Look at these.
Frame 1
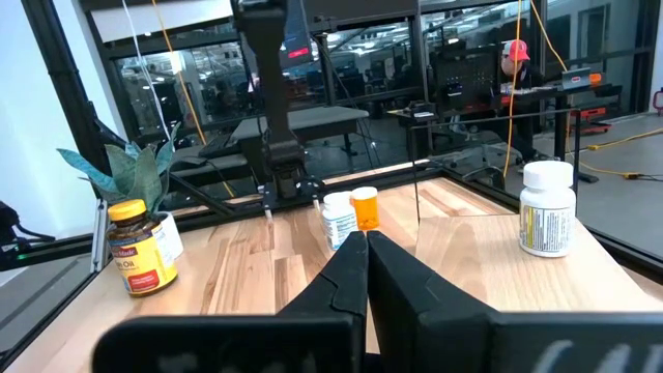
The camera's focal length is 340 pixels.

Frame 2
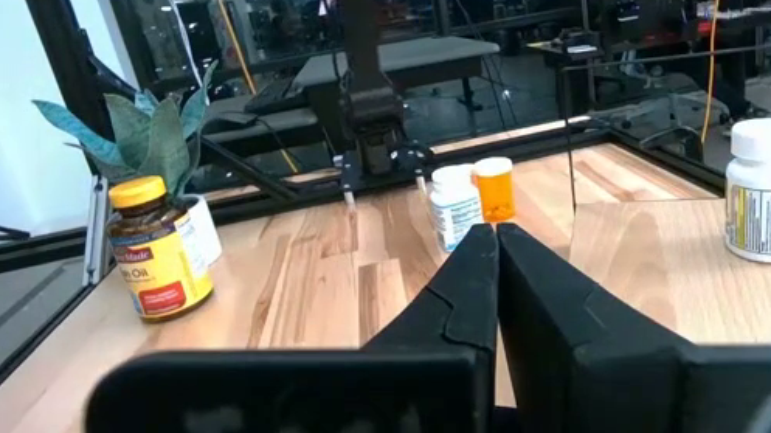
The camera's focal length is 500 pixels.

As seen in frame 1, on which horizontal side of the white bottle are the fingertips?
left
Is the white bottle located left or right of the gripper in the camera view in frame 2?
right
